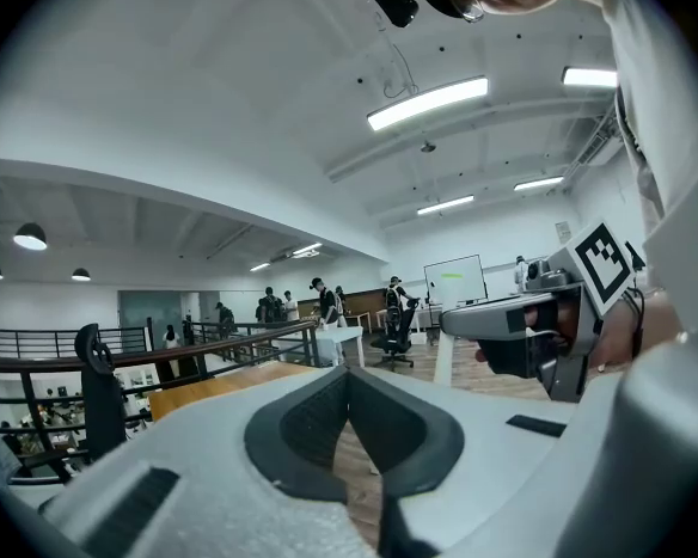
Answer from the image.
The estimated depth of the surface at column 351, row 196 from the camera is 3.97m.
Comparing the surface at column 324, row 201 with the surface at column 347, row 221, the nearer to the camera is the surface at column 324, row 201.
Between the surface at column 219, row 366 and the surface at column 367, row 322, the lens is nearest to the surface at column 219, row 366.
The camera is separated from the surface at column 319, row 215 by 2.73m.
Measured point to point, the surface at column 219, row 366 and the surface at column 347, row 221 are 4.33m apart.
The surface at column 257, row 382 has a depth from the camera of 1.02m.
